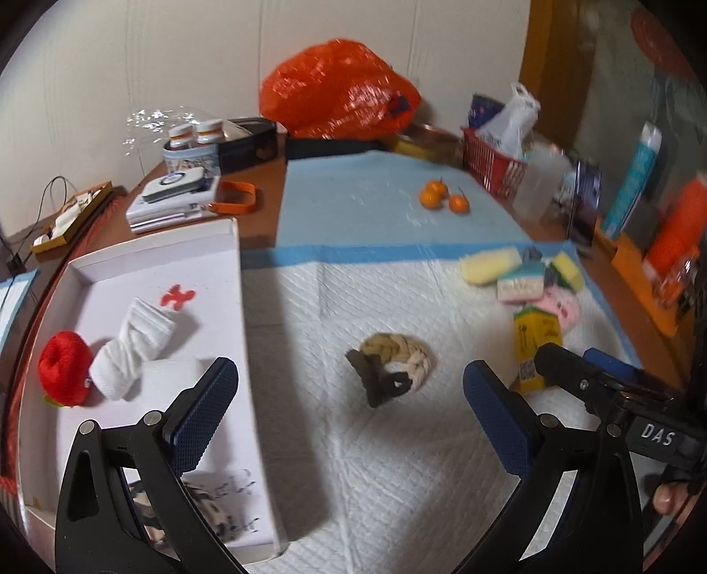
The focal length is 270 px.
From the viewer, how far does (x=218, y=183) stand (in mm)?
341

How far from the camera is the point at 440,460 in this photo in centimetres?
16.1

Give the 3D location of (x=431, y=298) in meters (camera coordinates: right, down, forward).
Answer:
(0.083, 0.010, 0.271)

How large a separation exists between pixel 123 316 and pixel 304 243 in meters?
0.23

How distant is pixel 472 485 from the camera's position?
145 millimetres

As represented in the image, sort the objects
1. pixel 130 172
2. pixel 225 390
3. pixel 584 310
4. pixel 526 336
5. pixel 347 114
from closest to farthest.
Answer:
pixel 225 390 < pixel 526 336 < pixel 584 310 < pixel 347 114 < pixel 130 172

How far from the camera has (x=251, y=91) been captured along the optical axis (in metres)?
0.53

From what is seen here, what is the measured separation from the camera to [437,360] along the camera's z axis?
0.22 meters

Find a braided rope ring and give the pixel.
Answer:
(391, 367)

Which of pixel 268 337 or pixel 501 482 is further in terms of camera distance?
pixel 268 337

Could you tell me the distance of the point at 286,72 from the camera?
14.48 inches

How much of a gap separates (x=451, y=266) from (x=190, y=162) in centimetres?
47.0

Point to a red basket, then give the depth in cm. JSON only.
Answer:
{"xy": [495, 164], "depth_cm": 43.0}

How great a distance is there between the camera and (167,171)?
1.525 ft

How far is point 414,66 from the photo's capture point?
544 mm

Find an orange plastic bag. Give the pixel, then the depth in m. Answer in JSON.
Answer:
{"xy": [336, 88], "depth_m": 0.402}

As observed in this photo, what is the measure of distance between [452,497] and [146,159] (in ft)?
3.18

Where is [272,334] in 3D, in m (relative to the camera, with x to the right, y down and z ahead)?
(-0.067, 0.039, 0.225)

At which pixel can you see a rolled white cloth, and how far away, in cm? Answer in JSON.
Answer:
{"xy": [133, 345], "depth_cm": 16.8}

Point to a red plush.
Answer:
[64, 375]

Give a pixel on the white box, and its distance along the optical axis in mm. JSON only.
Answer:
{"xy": [150, 265], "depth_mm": 262}

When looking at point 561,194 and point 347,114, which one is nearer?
point 347,114

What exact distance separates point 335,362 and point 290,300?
76 mm
